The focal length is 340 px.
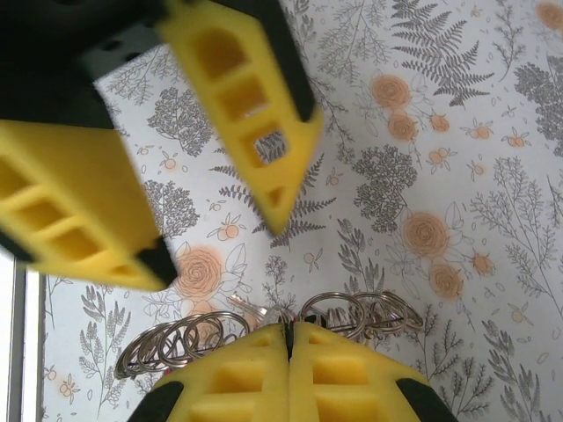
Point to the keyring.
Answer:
(177, 343)

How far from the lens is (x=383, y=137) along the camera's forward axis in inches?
12.75

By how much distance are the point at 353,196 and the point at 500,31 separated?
0.899 feet

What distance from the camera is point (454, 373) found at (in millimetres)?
263

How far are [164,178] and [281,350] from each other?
0.248 meters

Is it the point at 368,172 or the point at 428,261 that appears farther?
the point at 368,172

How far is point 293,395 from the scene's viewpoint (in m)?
0.060

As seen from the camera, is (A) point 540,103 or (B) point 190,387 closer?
(B) point 190,387

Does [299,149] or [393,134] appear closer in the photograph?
[299,149]

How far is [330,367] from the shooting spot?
7.1 centimetres

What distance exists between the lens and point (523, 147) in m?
0.334

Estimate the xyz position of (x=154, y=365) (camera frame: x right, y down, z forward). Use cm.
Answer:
(-9.3, 11.1, 24.4)

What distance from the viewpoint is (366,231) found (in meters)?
0.293

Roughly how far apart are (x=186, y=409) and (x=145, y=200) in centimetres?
7.9

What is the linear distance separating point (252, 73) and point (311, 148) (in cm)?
2.4

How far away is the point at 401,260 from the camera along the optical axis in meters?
0.288

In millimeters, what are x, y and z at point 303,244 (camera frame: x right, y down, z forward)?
(16, 28, 285)

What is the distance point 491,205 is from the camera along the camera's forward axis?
0.311 metres
